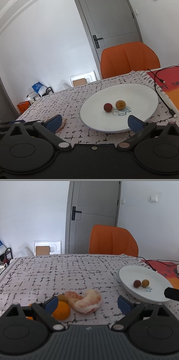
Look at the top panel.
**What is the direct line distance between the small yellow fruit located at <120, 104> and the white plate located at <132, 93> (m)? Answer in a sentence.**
The vector from the small yellow fruit located at <120, 104> to the white plate located at <132, 93> has a length of 0.064 m.

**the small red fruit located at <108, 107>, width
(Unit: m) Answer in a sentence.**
Width-wise, the small red fruit located at <108, 107> comes in at 0.025 m.

